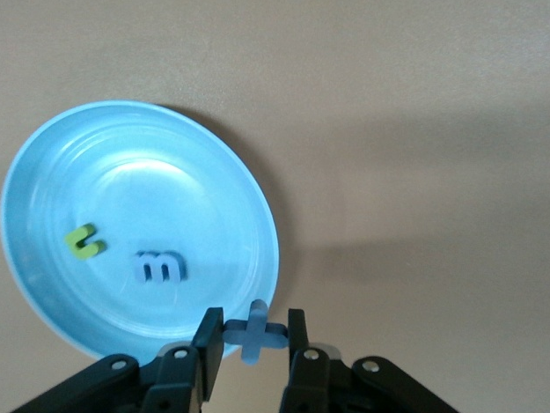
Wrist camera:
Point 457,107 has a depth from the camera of 8.4 inches.
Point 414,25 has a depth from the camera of 8.1 inches.
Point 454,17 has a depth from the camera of 8.0 inches.
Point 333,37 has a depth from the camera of 8.3 inches.
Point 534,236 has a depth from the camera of 9.0 inches.
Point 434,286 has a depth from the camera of 9.7 inches.
